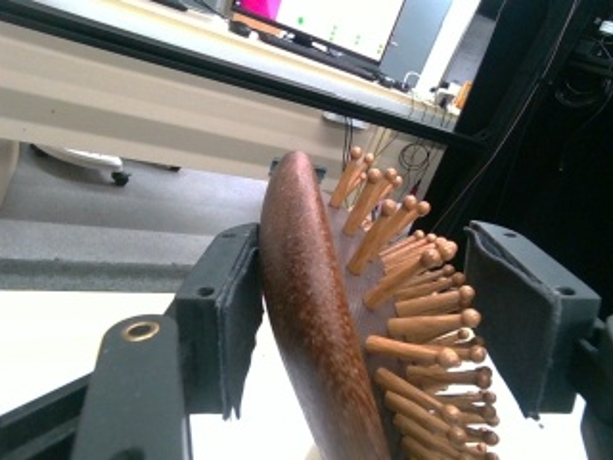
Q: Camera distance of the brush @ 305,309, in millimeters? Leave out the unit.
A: 73
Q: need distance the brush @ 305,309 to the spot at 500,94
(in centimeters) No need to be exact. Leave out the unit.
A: 136
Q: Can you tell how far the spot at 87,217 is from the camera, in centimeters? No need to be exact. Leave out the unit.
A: 146
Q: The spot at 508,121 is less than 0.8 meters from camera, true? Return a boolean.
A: false
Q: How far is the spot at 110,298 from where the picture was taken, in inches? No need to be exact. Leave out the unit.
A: 14
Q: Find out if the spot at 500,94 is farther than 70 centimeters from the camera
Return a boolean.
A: true
